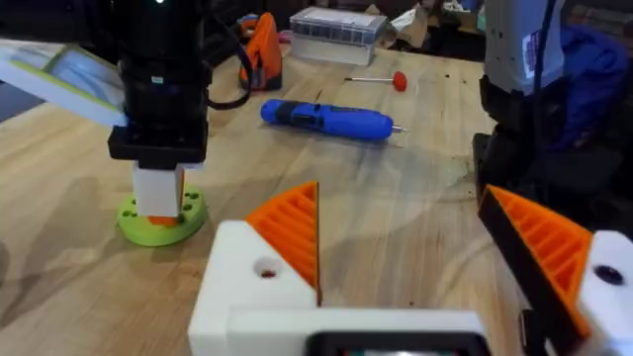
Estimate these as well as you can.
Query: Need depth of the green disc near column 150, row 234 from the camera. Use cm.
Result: about 35.7 centimeters
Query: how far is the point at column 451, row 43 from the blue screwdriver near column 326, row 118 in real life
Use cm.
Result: about 123.4 centimeters
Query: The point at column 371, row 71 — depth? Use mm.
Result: about 796 millimeters
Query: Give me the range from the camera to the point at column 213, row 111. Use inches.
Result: about 24.1 inches
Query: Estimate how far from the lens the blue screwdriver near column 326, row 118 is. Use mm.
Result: about 539 millimeters
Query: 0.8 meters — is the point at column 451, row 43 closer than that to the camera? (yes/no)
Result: no
